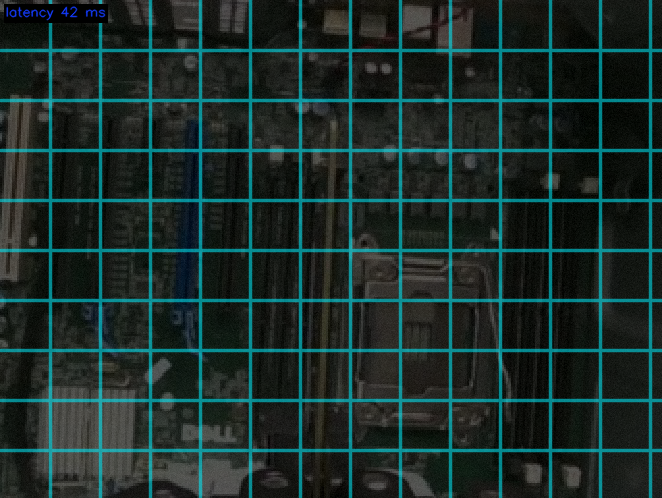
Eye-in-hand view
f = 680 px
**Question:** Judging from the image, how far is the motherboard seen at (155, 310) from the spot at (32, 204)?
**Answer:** Approx. 7.9 cm

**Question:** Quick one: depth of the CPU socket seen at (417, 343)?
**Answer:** Approx. 35.0 cm

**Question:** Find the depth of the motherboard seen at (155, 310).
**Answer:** Approx. 33.0 cm

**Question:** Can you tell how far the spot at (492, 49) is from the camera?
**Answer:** Approx. 35.4 cm

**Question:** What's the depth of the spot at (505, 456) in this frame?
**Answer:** Approx. 35.5 cm

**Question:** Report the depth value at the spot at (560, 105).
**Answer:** Approx. 36.3 cm

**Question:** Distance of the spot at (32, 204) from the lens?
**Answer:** Approx. 31.8 cm

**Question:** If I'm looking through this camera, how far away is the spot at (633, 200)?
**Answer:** Approx. 34.4 cm

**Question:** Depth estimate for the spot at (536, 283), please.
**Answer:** Approx. 36.0 cm

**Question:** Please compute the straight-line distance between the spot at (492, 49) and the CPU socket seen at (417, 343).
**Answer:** Approx. 15.5 cm

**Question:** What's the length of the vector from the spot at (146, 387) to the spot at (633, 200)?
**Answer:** Approx. 25.4 cm

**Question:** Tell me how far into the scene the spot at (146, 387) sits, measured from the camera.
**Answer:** Approx. 33.0 cm

